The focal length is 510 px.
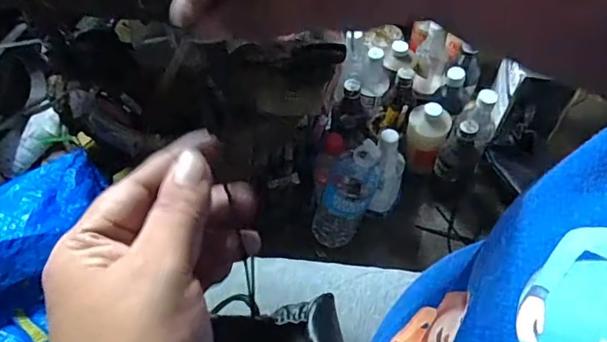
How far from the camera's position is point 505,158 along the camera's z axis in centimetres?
88.6

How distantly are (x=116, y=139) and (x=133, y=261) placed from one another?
1.835 ft

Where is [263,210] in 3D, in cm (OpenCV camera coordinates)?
(-6.7, 6.6, 85.5)

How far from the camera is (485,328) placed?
0.626 ft

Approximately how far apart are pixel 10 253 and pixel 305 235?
17.48 inches

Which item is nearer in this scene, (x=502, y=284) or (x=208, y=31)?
(x=502, y=284)

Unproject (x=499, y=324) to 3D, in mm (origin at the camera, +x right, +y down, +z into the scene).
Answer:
(72, 56, 185)

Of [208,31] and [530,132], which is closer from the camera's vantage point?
[208,31]

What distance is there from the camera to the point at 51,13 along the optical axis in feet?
2.193

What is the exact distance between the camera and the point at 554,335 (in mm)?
169

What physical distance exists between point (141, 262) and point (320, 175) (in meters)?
0.675

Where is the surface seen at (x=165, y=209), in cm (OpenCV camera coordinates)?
(-5.3, 1.5, 19.4)

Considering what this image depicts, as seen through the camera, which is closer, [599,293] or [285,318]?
[599,293]

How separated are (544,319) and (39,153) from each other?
37.01 inches

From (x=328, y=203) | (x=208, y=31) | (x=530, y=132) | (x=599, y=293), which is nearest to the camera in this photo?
(x=599, y=293)

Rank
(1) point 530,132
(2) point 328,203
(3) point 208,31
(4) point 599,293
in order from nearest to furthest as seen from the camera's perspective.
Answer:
1. (4) point 599,293
2. (3) point 208,31
3. (2) point 328,203
4. (1) point 530,132

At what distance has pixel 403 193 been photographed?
93.5 cm

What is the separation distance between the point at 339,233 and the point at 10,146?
0.613 m

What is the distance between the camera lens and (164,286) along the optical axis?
167 mm

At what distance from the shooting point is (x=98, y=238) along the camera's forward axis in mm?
191

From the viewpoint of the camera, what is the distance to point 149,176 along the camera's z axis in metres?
0.215

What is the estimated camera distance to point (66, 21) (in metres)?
0.679

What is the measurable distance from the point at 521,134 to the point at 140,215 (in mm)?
815
